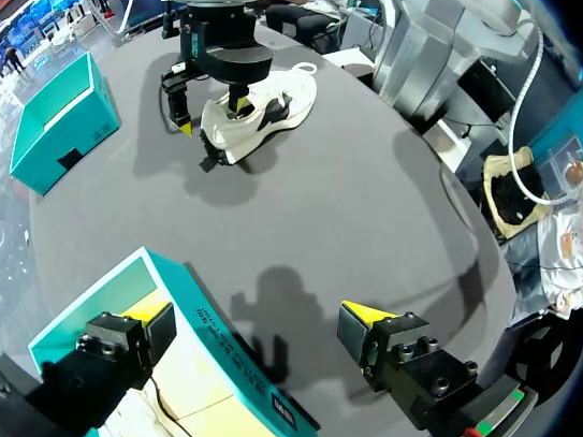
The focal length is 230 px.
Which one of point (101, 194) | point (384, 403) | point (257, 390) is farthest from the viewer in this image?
point (101, 194)

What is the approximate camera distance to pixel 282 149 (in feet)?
1.400

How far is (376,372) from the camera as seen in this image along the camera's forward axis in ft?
0.232

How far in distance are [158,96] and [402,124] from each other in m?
0.633

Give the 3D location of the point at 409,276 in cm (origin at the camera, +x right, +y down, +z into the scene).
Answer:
(22.2, 10.5, 37.3)

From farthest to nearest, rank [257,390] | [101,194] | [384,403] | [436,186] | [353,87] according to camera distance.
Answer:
[353,87] > [436,186] > [101,194] > [384,403] > [257,390]

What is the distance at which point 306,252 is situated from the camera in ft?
1.197

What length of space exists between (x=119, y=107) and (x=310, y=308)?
66.9 centimetres

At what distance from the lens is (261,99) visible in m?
0.346

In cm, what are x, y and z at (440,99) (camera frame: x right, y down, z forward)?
(60.7, -47.0, 66.7)

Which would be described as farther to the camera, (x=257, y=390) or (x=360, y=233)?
(x=360, y=233)

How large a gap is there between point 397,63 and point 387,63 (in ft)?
0.330

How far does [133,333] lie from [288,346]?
0.994 ft

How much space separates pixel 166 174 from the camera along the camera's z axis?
38.1 centimetres

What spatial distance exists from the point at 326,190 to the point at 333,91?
29.2 centimetres

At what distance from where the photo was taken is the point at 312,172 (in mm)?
417

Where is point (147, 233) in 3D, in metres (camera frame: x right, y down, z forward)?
(-0.250, 0.025, 0.340)

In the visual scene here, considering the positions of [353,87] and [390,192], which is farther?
[353,87]

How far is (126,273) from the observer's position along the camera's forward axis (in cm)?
20.1

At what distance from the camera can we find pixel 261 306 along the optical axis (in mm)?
328

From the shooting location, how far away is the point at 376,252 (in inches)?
14.96

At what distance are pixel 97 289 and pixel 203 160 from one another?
299 millimetres

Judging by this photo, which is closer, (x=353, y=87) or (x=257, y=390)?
(x=257, y=390)
